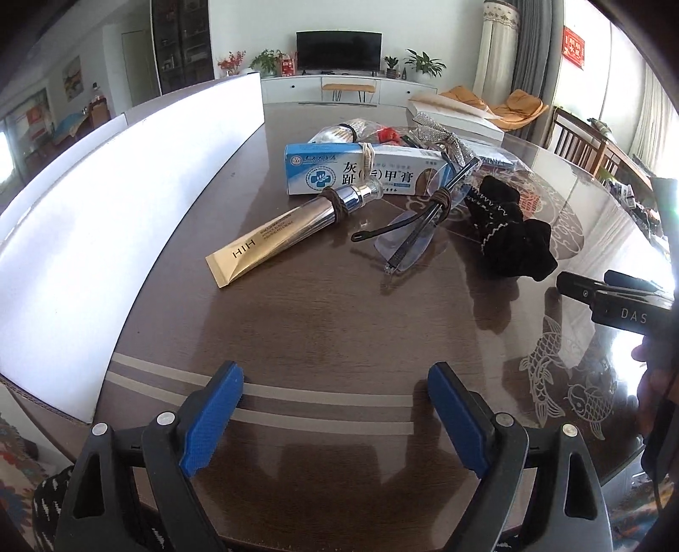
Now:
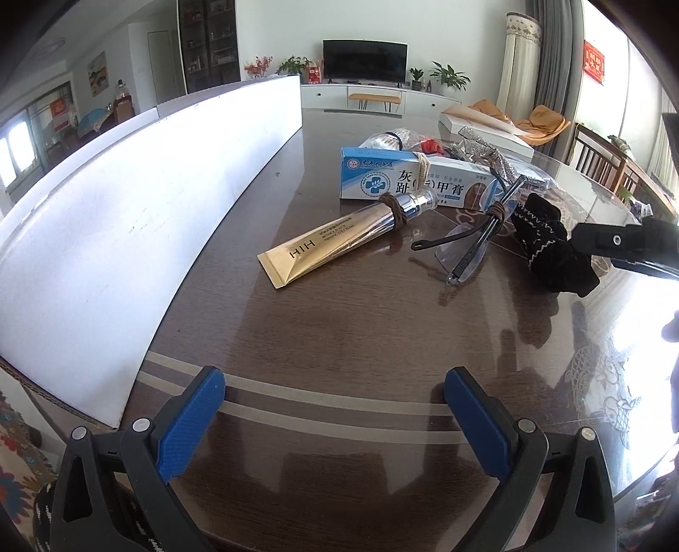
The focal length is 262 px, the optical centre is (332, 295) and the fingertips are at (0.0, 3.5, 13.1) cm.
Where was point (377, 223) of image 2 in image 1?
[317, 217]
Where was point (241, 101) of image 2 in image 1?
[201, 104]
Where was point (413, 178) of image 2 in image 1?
[358, 169]
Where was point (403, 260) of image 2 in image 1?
[345, 252]
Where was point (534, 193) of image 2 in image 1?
[491, 176]
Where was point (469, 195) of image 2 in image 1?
[419, 182]
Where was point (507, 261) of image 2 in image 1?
[461, 247]
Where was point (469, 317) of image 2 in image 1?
[426, 306]
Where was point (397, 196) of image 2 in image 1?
[340, 189]
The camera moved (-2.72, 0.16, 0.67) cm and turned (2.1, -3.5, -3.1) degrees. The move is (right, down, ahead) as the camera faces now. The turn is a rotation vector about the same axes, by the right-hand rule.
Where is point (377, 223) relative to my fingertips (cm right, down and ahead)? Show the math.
In image 1: (317, 217)
Lens distortion: small
With the camera's turn undone = (317, 217) rotated by (-2.1, 3.5, 3.1) degrees = (337, 227)
Shift in x = 337 − 377 = -40 px
Pixels from centre = 337 − 332 = 5 px
Depth = (focal length × move right − pixels from centre × move ahead) ÷ shift = (262 × (-2.72) − 5 × 0.67) ÷ (-40) = (-712.64 − 3.35) ÷ (-40) = -715.99 ÷ (-40) = 17.9 cm
Right of the camera ≈ 3.2 cm
Down from the camera ≈ -5.1 cm
From the fingertips = (right, down, depth) − fingertips = (3.2, -5.1, 17.9) − (0.0, 3.5, 13.1) = (3.2, -8.6, 4.8) cm
Is that point where the fingertips would close? no
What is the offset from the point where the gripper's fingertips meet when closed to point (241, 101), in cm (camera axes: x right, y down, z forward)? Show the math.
In image 1: (201, 104)
Lens distortion: too large to triangulate
Estimated depth ≈ 17.9 cm
Right of the camera ≈ -8.2 cm
Down from the camera ≈ -17.5 cm
From the fingertips = (right, down, depth) − fingertips = (-8.2, -17.5, 17.9) − (0.0, 3.5, 13.1) = (-8.2, -21.0, 4.8) cm
Is that point where the fingertips would close? no
